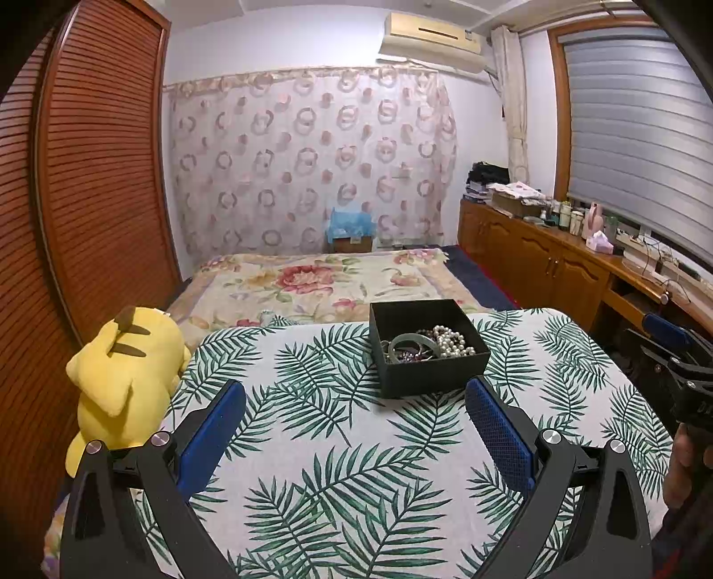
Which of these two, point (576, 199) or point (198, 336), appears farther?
point (576, 199)

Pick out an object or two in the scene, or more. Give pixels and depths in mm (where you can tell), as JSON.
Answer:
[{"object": "bangle", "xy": [408, 345]}, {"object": "black box", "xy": [428, 379], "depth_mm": 293}]

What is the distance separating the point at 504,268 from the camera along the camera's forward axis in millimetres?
1721

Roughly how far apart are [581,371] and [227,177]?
2.259 m

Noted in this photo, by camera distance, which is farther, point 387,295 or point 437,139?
point 437,139

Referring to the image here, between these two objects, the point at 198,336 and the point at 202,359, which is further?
the point at 198,336

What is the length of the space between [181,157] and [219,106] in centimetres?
49.4

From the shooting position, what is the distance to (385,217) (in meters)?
2.153

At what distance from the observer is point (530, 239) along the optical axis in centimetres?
144.1

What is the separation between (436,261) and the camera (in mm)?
1437

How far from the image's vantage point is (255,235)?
2045 mm

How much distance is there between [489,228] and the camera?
1.844 metres

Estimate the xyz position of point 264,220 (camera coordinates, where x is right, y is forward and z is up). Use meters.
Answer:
(-0.720, 2.004, 0.655)

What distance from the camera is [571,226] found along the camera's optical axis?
131.9 cm

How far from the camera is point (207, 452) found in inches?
2.79

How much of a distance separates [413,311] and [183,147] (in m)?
2.221

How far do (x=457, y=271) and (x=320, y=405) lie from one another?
1.200m

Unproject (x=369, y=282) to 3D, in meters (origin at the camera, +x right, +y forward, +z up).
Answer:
(0.058, 1.236, 0.095)
